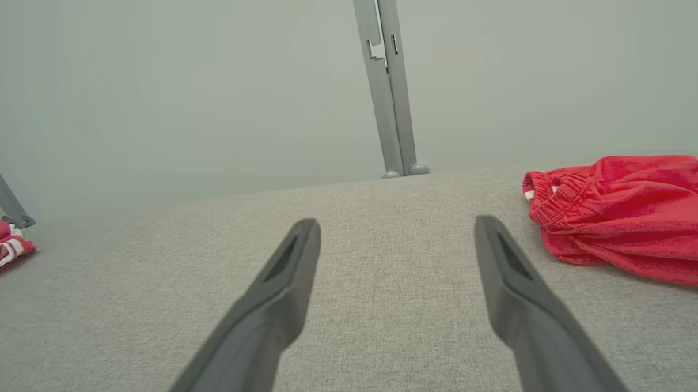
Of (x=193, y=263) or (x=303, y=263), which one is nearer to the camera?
(x=303, y=263)

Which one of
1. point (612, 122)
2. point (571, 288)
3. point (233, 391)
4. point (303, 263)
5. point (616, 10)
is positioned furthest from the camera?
point (612, 122)

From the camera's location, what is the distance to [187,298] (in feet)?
1.114

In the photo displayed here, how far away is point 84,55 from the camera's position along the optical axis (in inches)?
30.95

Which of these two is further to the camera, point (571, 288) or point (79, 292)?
point (79, 292)

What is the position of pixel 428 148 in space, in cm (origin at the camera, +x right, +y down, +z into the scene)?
(15.9, -9.4, 76.9)

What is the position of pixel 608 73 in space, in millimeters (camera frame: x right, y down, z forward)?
(457, -217, 642)

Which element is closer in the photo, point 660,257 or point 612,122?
point 660,257

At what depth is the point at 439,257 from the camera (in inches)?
12.42

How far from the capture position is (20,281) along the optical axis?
437 mm

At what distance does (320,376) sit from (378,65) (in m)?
0.580

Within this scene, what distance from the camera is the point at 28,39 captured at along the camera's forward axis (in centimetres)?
78.8

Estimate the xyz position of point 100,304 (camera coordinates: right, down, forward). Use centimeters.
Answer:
(-22.2, 9.7, 36.0)

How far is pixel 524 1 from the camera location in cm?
61.8

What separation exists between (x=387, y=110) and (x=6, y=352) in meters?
0.615

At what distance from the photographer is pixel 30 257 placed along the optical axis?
0.488 meters

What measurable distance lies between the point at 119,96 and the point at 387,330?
79.2cm

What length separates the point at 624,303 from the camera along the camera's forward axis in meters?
0.239

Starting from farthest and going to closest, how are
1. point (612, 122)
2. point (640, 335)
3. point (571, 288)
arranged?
point (612, 122) → point (571, 288) → point (640, 335)

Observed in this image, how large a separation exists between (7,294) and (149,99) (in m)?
0.491

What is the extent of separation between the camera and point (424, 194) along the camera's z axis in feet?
1.386

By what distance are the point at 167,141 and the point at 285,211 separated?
516mm

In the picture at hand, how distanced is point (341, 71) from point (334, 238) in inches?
17.03
